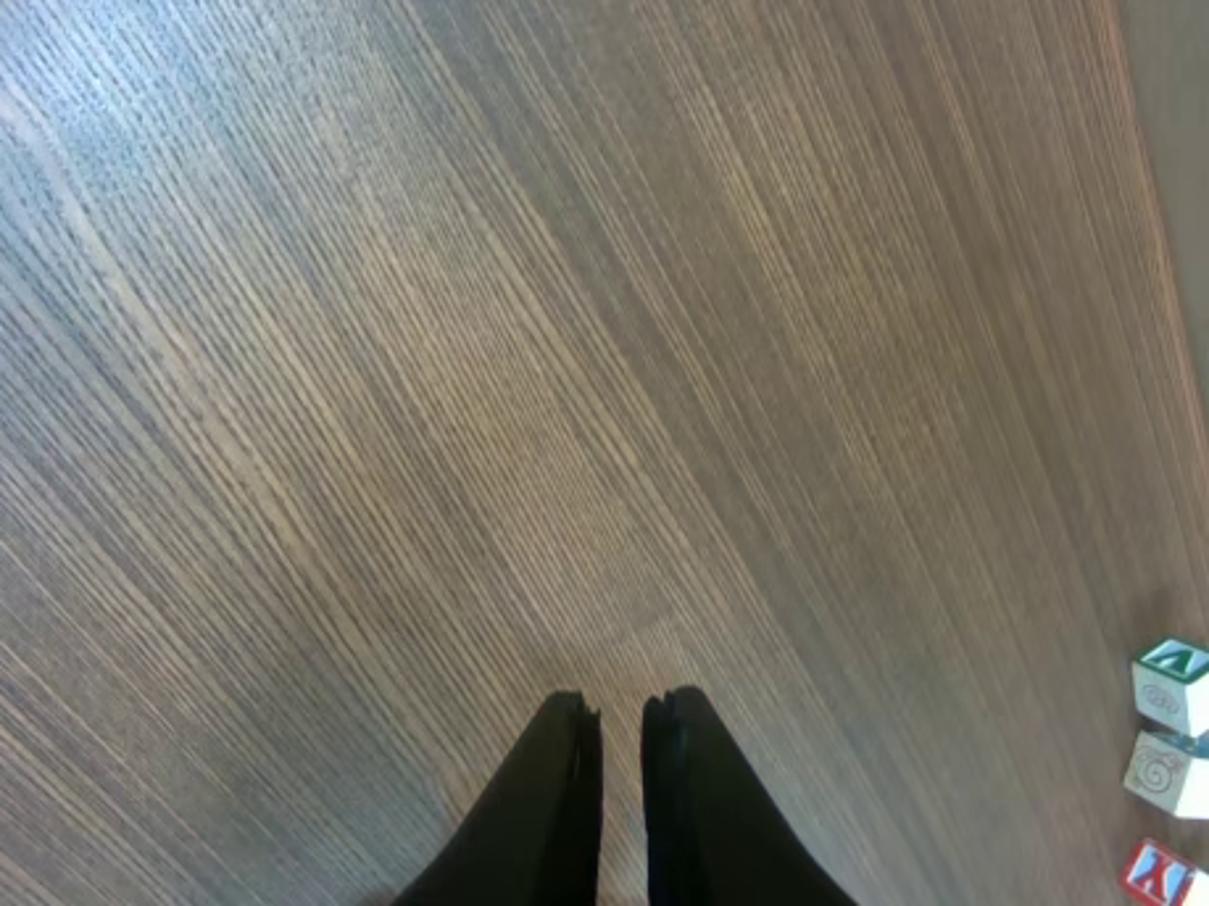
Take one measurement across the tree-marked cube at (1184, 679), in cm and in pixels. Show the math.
Real size: about 3.9 cm
Endpoints: (1168, 725), (1196, 648)
Apparent size = sqrt((1196 - 1168)^2 + (725 - 648)^2) = 82 px
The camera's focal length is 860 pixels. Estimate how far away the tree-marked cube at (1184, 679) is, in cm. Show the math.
Distance from the camera = focal length * real size / apparent size = 860 * 3.9 / 82 = 40.9 cm
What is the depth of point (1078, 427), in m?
0.377
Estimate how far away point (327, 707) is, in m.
0.261
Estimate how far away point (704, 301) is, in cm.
29.2
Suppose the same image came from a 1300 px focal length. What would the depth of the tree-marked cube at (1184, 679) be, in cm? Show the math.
Distance from the camera = focal length * real size / apparent size = 1300 * 3.9 / 82 = 61.8 cm
